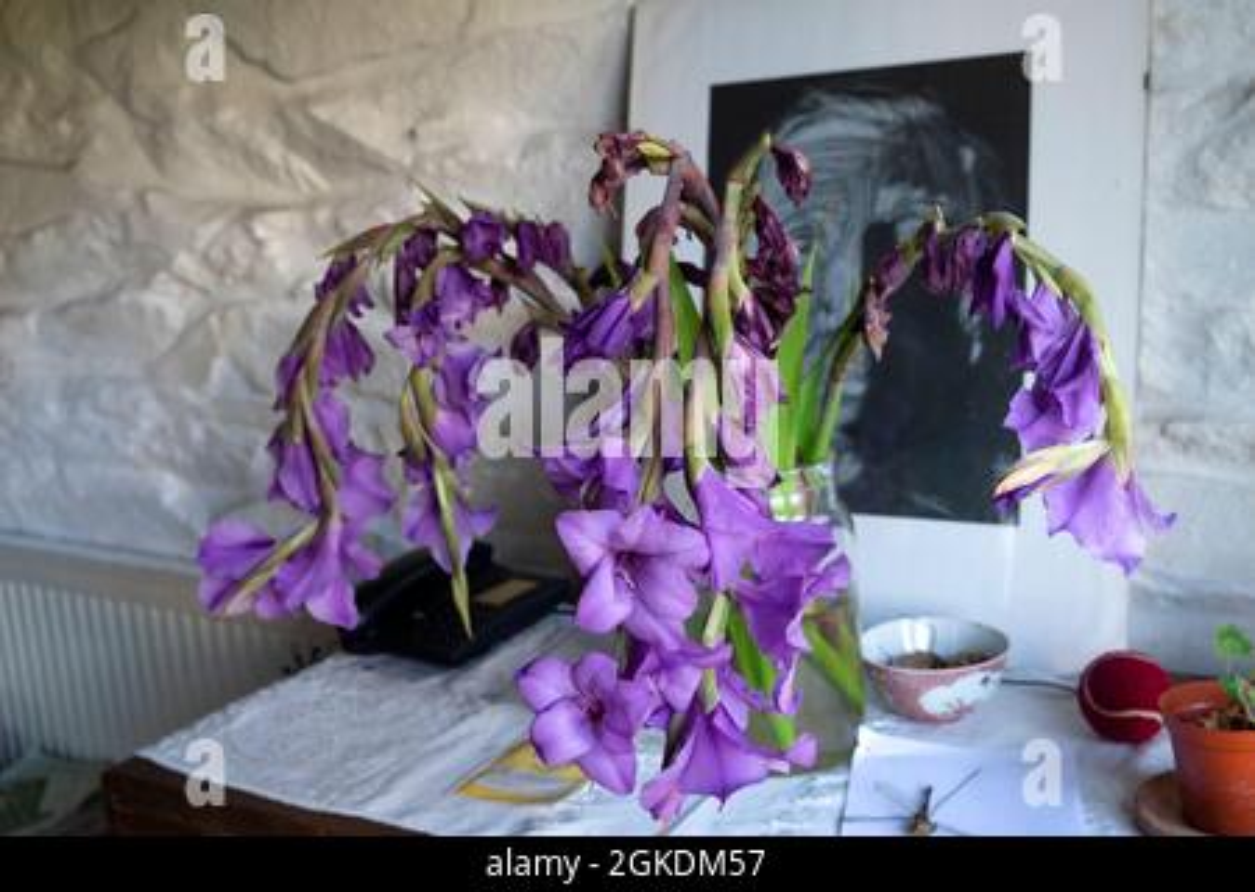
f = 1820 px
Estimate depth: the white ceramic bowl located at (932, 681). Seen from the camera, the white ceramic bowl located at (932, 681) lies at a depth of 148.4 cm.
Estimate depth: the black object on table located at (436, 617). Seen from the camera, the black object on table located at (436, 617) lies at a depth of 171.6 cm.
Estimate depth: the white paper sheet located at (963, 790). Seen from the camera, the white paper sheet located at (963, 790) lies at a depth of 142.5 cm.
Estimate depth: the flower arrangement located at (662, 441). Seen from the camera, the flower arrangement located at (662, 441) lies at a depth of 104.0 cm.
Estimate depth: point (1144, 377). Seen from the camera, point (1144, 377) lies at a depth of 159.3 cm.
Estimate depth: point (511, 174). Seen from the camera, point (511, 174) lies at a depth of 186.3 cm.
